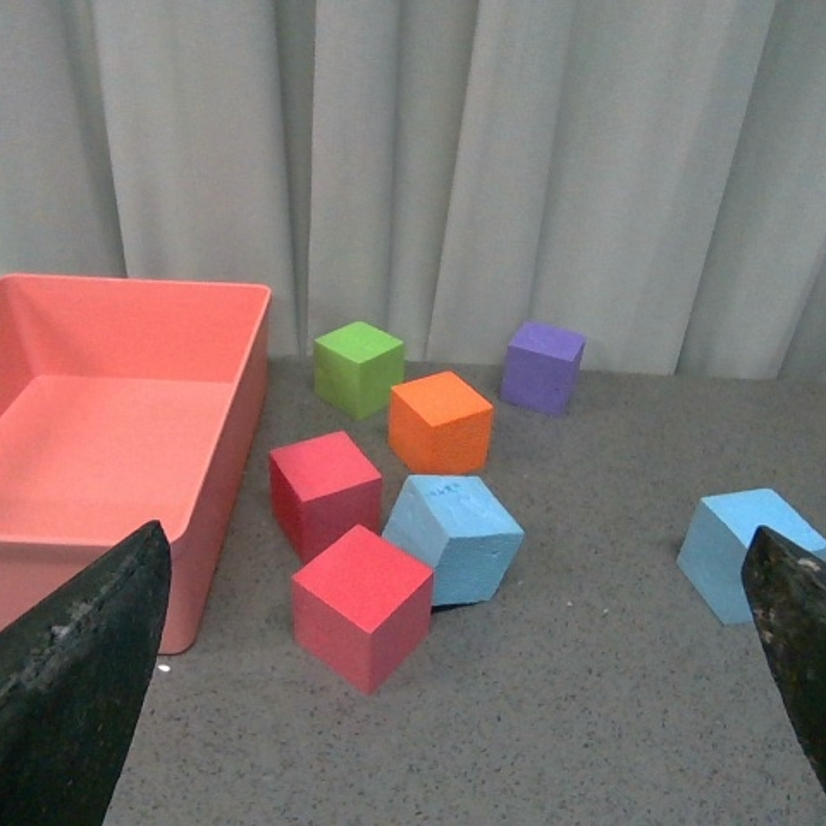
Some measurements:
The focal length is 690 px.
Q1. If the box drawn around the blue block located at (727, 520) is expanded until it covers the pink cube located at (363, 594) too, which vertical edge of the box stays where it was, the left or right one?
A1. Right

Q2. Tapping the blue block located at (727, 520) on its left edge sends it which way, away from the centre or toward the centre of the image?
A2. Away from the centre

